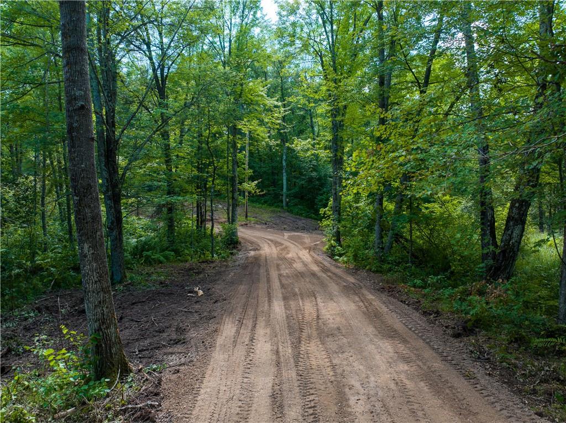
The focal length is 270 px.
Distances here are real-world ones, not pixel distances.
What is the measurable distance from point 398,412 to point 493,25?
6.74m

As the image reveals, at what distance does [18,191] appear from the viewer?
8867mm

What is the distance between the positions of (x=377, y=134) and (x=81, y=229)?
6.58 m

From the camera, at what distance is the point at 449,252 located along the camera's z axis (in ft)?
36.0

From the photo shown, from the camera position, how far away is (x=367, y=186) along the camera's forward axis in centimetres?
745

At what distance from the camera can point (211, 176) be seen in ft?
53.5

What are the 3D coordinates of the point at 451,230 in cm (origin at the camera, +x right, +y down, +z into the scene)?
(674, 76, 1091)

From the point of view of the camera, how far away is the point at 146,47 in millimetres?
13883

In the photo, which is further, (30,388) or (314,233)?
(314,233)

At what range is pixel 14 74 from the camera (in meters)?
9.23

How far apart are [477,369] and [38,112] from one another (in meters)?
14.1

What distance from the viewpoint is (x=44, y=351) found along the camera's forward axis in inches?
136

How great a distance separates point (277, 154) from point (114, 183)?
27.7 metres

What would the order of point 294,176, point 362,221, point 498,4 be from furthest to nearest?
point 294,176 > point 362,221 > point 498,4

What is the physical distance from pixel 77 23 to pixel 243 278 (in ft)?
26.8

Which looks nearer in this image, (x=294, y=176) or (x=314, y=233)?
(x=314, y=233)

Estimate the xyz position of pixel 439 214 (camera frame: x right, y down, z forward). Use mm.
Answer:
(6288, 122, 10969)

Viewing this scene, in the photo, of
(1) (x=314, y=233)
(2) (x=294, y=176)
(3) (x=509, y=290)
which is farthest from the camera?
(2) (x=294, y=176)

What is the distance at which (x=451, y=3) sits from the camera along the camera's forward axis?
5633 mm

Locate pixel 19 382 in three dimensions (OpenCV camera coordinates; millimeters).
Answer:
(-3662, 2381, 3793)

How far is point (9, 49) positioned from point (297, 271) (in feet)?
45.5

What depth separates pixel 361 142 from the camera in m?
14.0

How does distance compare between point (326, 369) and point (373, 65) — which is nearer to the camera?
point (326, 369)
